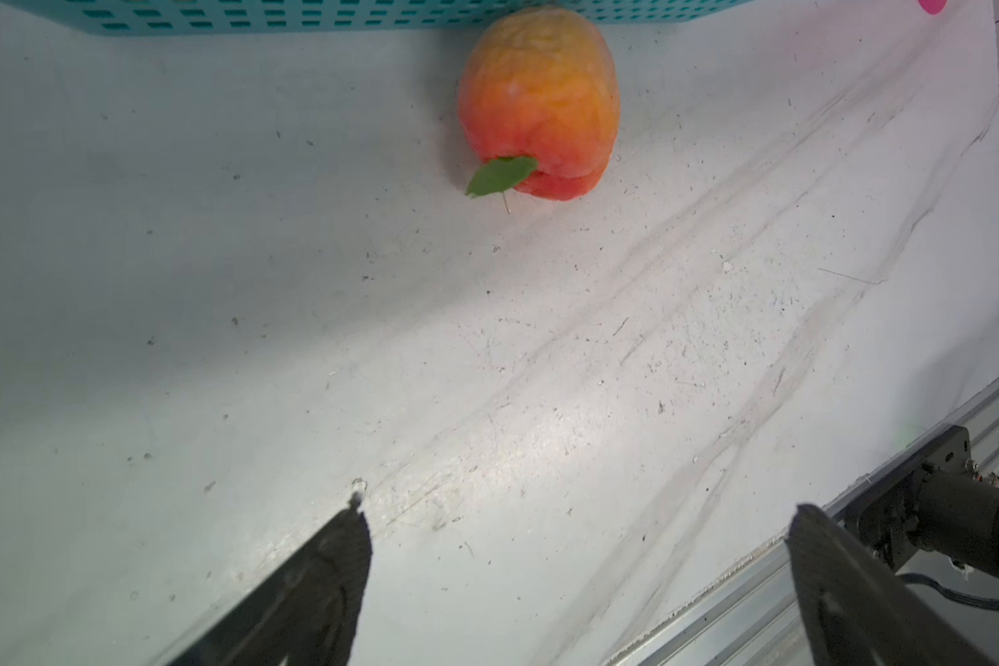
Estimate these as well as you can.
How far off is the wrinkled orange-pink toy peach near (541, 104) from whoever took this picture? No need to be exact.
154mm
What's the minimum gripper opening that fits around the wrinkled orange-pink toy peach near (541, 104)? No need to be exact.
59mm
